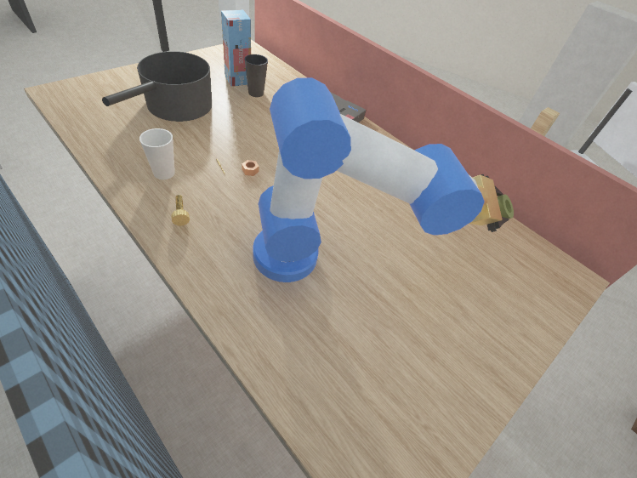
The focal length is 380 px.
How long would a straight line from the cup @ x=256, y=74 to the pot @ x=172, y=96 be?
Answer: About 28.0 centimetres.
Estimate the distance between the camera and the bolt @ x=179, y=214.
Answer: About 84.4 centimetres from the camera.
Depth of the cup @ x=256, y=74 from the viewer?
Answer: About 120.2 centimetres.
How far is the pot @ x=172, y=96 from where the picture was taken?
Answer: About 106.5 centimetres from the camera.
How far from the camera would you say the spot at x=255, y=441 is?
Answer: 138.9 centimetres.
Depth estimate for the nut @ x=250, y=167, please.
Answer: Its depth is about 103.2 centimetres.
